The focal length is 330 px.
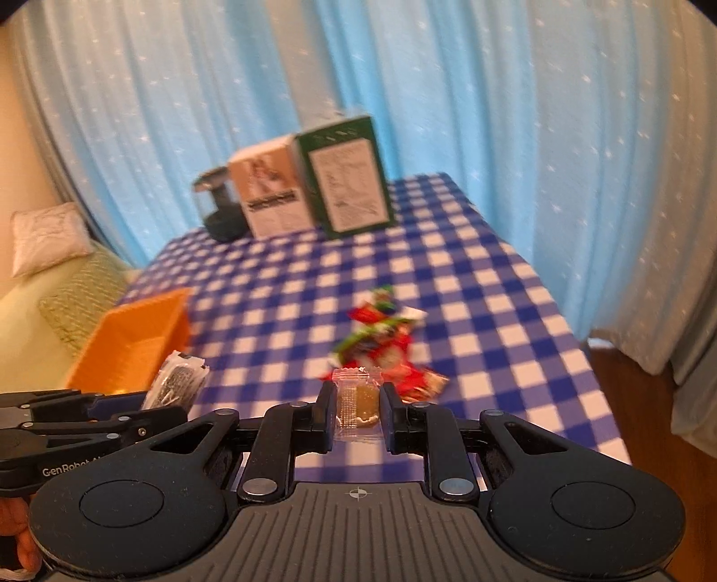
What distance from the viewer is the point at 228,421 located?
0.276 ft

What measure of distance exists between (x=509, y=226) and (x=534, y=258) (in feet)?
0.432

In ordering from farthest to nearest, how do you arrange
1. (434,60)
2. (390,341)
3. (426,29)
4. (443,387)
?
(434,60), (426,29), (390,341), (443,387)

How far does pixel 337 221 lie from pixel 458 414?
39.8 centimetres

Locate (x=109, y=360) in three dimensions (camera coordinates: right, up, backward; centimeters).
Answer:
(-42.9, -8.7, -45.9)

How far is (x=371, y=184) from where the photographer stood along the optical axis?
53.1cm

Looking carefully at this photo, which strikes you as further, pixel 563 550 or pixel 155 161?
pixel 155 161

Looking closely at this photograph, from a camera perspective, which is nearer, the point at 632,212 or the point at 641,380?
the point at 632,212

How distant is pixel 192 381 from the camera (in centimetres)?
21.2

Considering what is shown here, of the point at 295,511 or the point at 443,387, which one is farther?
the point at 443,387

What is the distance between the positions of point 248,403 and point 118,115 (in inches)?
47.91

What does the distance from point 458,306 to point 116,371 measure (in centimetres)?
55.4

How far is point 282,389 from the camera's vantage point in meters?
0.368

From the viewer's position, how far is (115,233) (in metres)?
1.274

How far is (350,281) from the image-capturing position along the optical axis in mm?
487

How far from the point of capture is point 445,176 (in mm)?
732

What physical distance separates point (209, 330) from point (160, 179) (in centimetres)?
87.3

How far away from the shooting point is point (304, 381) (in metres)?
0.372

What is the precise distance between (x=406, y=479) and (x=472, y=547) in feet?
0.795

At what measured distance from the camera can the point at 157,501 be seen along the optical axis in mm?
47

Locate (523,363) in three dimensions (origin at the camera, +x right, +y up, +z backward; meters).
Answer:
(0.171, -0.055, -0.313)

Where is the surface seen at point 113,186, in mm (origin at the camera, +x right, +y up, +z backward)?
(-1042, 530, -1078)

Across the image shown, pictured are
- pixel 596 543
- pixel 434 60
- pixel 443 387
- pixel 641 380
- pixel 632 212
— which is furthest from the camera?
pixel 641 380
